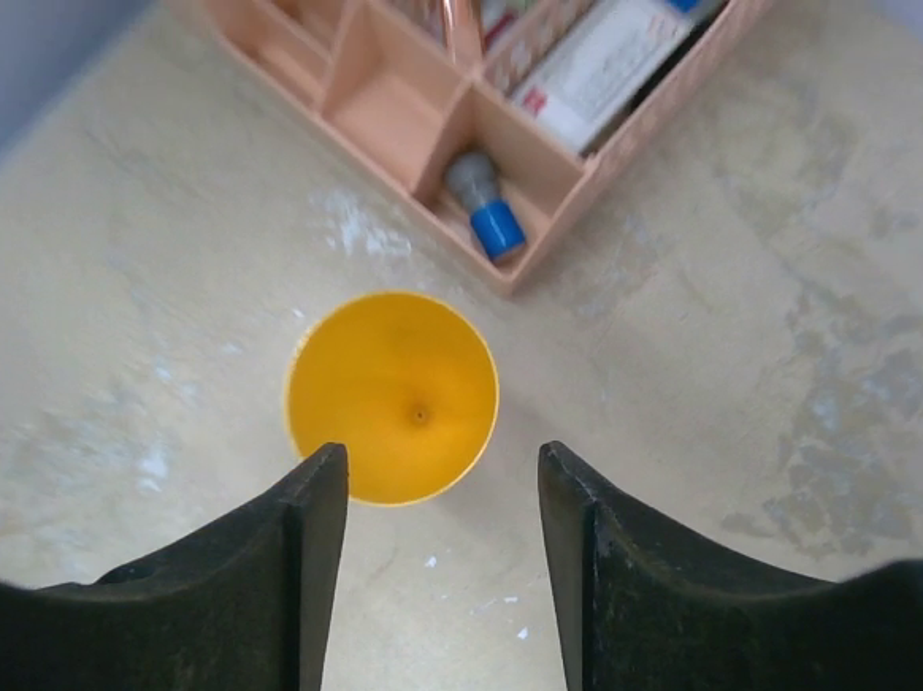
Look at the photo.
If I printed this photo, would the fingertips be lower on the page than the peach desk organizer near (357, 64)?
Yes.
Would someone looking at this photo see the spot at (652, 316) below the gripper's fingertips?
No.
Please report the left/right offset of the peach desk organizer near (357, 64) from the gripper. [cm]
5.3 cm to the left, approximately.
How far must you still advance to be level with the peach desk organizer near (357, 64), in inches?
About 12.3 in.
